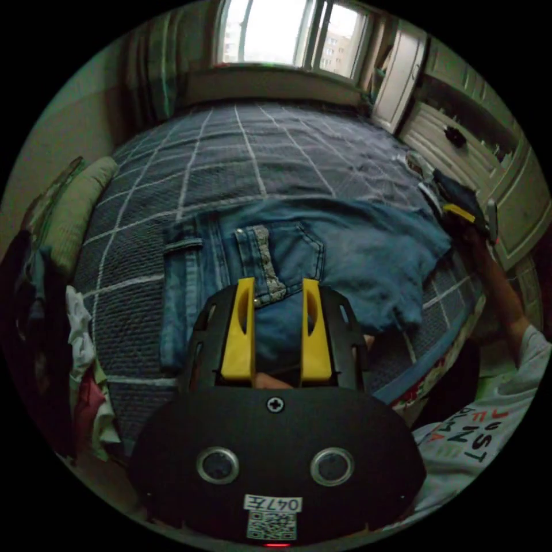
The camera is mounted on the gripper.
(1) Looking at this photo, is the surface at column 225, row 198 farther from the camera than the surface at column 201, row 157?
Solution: no
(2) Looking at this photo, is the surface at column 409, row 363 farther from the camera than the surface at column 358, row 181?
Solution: no
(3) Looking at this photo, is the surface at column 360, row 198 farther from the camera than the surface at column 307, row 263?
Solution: yes
